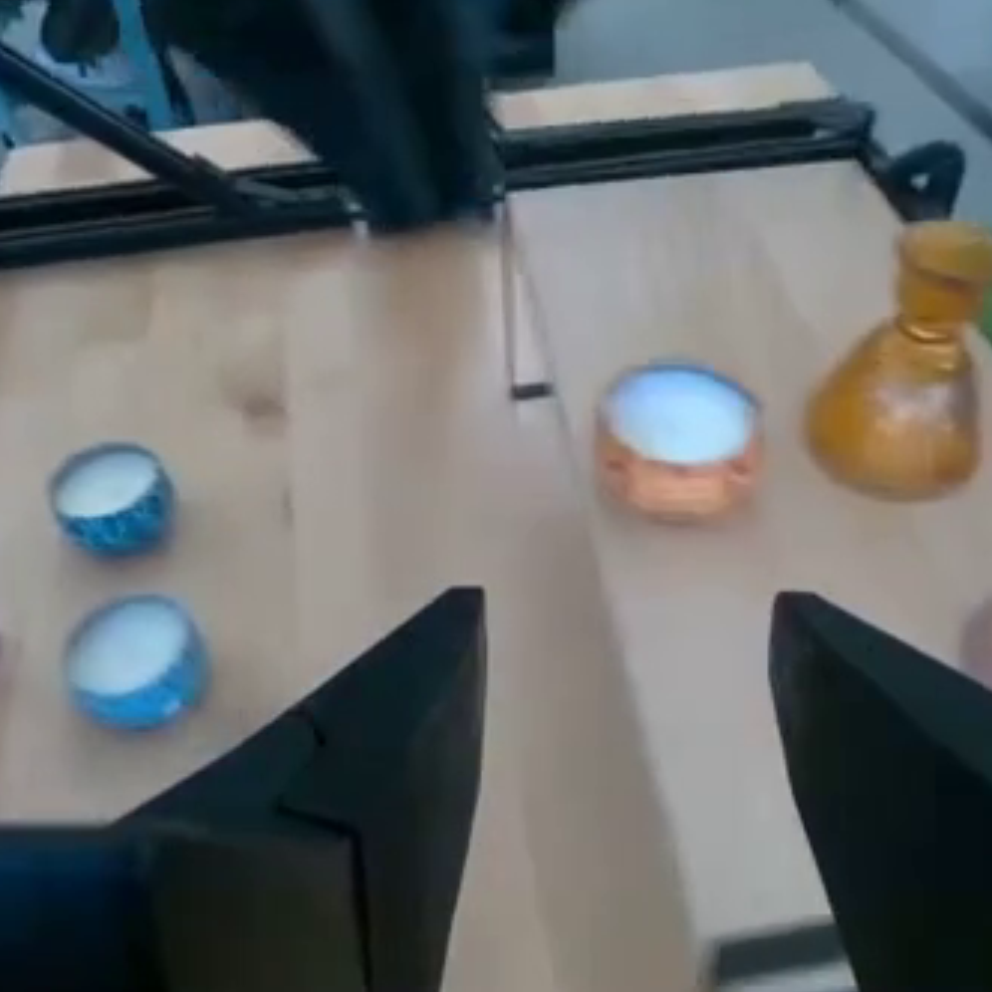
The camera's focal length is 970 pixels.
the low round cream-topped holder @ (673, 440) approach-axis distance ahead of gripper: 9.3 inches
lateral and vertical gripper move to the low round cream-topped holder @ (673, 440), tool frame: right 1.3 inches; down 2.3 inches
